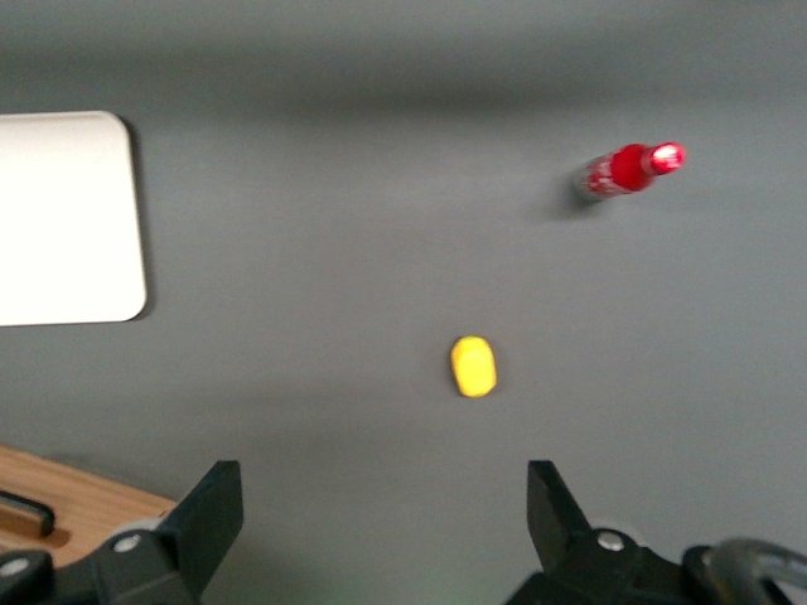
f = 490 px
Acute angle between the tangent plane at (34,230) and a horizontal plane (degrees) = 0
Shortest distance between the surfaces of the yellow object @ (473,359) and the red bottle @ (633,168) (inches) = 8.3
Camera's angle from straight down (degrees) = 7
